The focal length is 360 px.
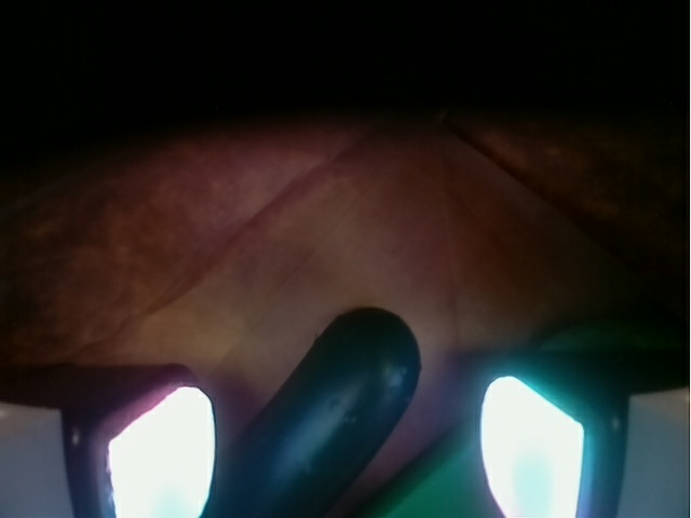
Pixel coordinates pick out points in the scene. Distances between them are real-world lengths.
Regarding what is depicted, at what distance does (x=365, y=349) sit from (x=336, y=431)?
0.73 inches

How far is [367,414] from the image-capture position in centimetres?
7.6

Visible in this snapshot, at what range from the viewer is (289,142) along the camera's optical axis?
0.10m

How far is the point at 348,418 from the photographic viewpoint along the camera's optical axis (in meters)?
0.08

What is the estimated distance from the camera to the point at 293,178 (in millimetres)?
95

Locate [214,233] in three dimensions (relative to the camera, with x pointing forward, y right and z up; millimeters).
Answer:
(96, -31, 8)

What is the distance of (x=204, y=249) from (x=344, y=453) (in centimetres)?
6.2

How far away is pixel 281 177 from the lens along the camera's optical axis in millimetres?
95

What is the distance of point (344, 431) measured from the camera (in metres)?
0.08

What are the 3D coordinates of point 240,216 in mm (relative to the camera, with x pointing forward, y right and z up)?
(96, -24, 13)

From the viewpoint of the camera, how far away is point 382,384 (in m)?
0.08

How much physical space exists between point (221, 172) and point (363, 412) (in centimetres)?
7.0

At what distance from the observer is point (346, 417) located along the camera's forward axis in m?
0.08
